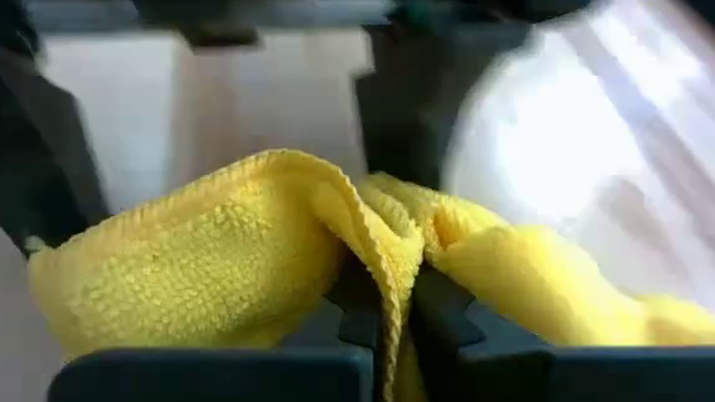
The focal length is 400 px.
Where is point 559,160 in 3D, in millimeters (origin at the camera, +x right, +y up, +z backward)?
(77, 15, -153)

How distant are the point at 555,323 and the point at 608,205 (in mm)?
89

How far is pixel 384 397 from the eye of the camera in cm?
6.8

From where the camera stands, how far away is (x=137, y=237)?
8.0 centimetres

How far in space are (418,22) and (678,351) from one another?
103mm

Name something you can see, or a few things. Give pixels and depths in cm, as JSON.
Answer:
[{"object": "cloth", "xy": [384, 242], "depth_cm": 8.2}]

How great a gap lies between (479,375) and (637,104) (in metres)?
0.187

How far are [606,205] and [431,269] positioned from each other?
9.4 centimetres

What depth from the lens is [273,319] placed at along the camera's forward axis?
0.291ft

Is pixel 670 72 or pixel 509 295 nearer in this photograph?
pixel 509 295

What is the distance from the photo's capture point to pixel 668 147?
17.3 centimetres

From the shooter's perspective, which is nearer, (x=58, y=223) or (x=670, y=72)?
(x=58, y=223)

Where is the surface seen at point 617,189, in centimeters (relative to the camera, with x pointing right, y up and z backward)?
(9.9, 0.5, -15.3)

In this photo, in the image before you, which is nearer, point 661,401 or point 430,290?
point 661,401

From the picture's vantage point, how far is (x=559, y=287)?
0.269 feet

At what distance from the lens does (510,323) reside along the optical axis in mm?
66

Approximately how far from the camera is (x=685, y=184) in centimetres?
16.3

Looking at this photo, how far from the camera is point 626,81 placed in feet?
0.626
